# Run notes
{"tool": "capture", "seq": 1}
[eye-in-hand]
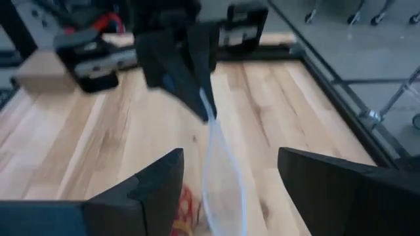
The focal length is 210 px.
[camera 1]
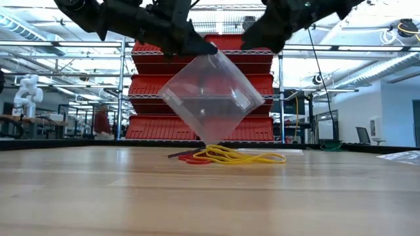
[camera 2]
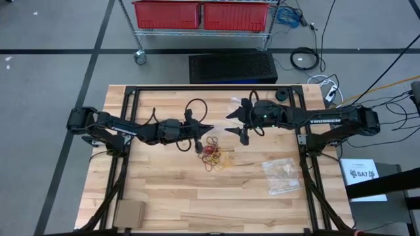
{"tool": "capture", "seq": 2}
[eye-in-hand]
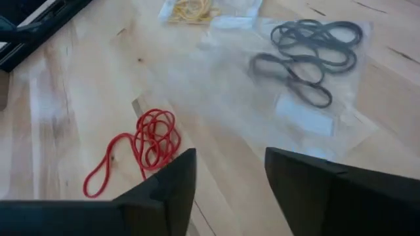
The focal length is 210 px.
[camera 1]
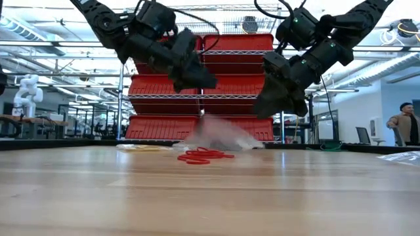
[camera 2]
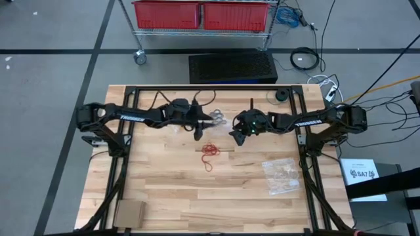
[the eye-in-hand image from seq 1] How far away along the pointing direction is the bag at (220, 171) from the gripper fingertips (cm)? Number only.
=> 20.9
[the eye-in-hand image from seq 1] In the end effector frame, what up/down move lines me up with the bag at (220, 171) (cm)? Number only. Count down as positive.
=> 15.3
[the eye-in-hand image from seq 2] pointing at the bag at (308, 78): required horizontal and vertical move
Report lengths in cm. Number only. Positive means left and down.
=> -8.0, -2.2
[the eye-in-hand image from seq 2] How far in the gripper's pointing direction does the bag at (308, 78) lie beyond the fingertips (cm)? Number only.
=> 10.1
